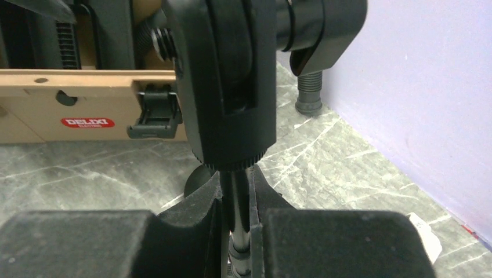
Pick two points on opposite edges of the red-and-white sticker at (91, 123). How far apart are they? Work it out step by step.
Physical span ≈ 7.9 cm
Edge pixels: (62, 123), (114, 123)
Apparent span = 114 - 62 = 52 px
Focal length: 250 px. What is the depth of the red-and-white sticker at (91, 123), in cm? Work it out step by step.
Distance = focal length × physical span / apparent span = 250 × 7.9 / 52 = 38.0 cm
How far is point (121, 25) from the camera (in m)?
0.426
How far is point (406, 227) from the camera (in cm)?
3.3
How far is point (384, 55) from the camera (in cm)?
38.9
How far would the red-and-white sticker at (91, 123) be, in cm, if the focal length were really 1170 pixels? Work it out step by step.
Distance = focal length × physical span / apparent span = 1170 × 7.9 / 52 = 177.8 cm
